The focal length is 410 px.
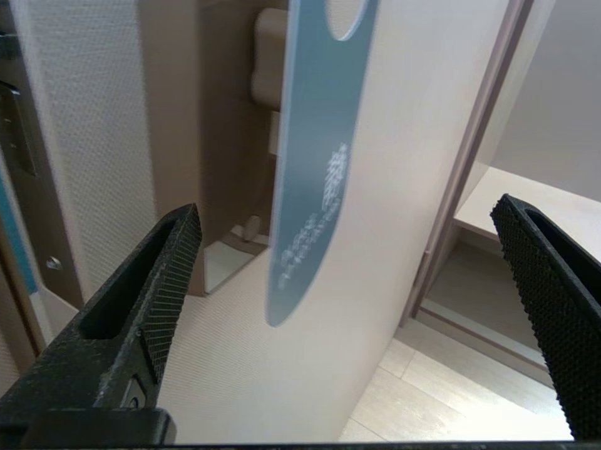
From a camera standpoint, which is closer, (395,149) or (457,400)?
(395,149)

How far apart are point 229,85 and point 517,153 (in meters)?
1.379

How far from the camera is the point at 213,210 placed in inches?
6.46

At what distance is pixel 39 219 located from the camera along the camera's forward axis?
0.145 m

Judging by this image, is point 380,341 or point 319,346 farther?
point 380,341

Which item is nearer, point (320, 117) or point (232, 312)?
point (320, 117)

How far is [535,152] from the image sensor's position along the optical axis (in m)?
1.275

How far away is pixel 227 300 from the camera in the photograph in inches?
10.20

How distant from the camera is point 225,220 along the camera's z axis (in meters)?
0.174

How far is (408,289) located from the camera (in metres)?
1.189

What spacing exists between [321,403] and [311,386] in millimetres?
128

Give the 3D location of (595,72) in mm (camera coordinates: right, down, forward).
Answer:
(815, -425, 1109)

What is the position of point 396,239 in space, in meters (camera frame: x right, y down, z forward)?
(0.167, 0.024, 0.712)

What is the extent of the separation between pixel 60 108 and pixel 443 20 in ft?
1.529

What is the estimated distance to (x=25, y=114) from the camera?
12.0 cm

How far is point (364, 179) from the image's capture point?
1.403 ft

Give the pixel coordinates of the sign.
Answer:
[312,168]

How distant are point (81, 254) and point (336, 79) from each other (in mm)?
111
